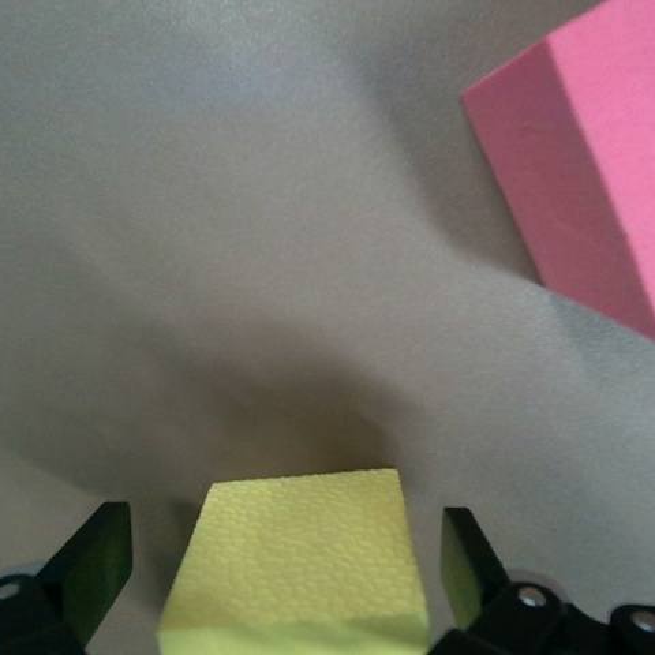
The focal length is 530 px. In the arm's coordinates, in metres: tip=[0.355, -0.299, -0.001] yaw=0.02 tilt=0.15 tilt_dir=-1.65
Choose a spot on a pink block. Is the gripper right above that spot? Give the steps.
Pink block: pixel (614, 130)
Going straight down, the gripper lands at: (289, 518)
Gap right in the picture ~ 0.061 m
Gap up in the picture ~ 0.110 m
Picture right, in the arm's axes = (cos(yaw), sin(yaw)) = (cos(0.02), sin(0.02)) = (1.000, 0.020)
Picture up, in the arm's axes = (-sin(yaw), cos(yaw)) = (-0.020, 1.000)
Move = gap right * picture right + gap up * picture up = 0.061 * (1.000, 0.020) + 0.110 * (-0.020, 1.000) = (0.059, 0.111) m
New position = tip + move = (0.355, -0.299) + (0.059, 0.111) = (0.414, -0.188) m
Distance to move = sqrt(0.059**2 + 0.111**2) = 0.126 m
Lined up (within 0.02 m)? 0.126 >= 0.02, so no
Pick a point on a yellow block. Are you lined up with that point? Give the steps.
Yellow block: pixel (299, 565)
Going straight down, the gripper lands at: (289, 518)
Gap right in the picture ~ 0.005 m
Gap up in the picture ~ 0.015 m, after correcting for the viewing angle (in raw pixels, the point is below the landing spot)
Picture right, in the arm's axes = (cos(yaw), sin(yaw)) = (cos(0.02), sin(0.02)) = (1.000, 0.020)
Picture up, in the arm's axes = (-sin(yaw), cos(yaw)) = (-0.020, 1.000)
Move = gap right * picture right + gap up * picture up = 0.005 * (1.000, 0.020) + 0.015 * (-0.020, 1.000) = (0.005, 0.015) m
New position = tip + move = (0.355, -0.299) + (0.005, 0.015) = (0.360, -0.284) m
Distance to move = sqrt(0.005**2 + 0.015**2) = 0.016 m
Lined up (within 0.02 m)? 0.016 < 0.02, so yes
